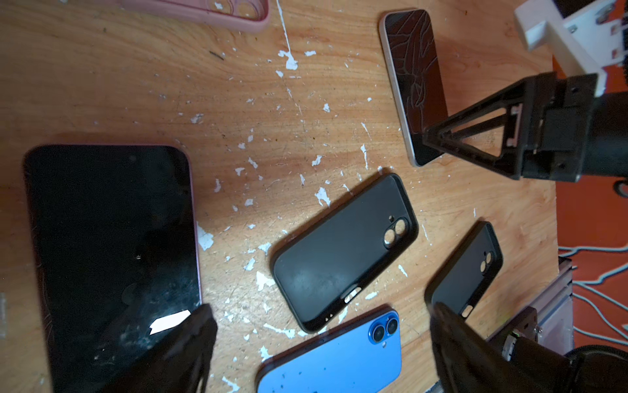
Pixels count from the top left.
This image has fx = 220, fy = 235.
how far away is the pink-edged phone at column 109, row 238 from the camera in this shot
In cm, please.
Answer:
12.2 centimeters
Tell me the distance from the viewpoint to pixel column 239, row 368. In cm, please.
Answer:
16.4 centimeters
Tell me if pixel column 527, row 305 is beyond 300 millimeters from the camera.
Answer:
yes
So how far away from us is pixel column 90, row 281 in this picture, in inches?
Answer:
4.7 inches
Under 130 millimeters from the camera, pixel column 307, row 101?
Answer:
no
